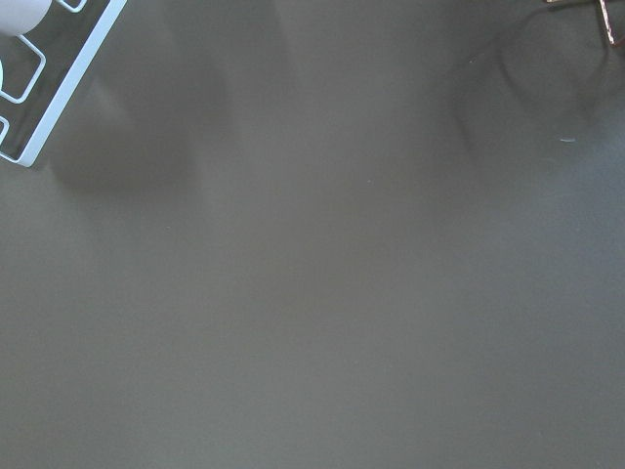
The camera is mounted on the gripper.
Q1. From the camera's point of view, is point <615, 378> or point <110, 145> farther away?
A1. Point <110, 145>

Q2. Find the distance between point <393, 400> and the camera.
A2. 0.317 m

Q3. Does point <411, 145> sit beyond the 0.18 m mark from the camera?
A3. Yes

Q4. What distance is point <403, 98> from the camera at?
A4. 0.339 m

